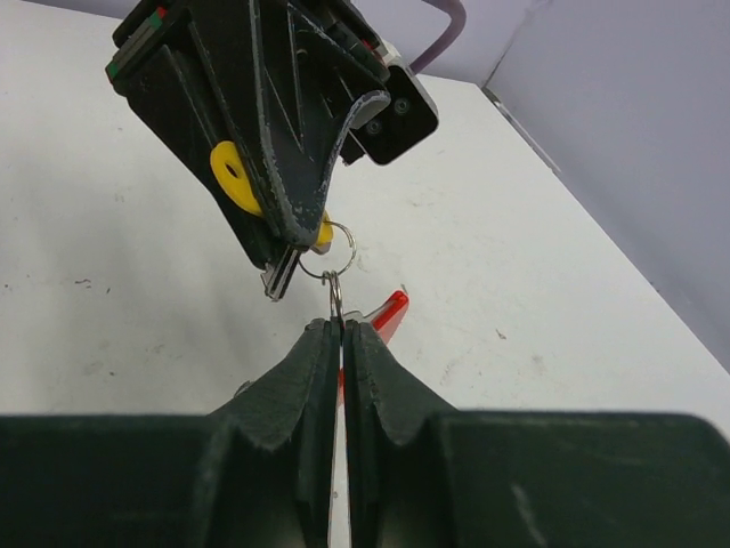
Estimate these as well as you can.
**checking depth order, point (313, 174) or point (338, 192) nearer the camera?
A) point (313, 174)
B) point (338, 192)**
A

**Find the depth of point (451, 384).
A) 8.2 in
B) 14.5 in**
B

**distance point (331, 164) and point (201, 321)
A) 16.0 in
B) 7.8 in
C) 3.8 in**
B

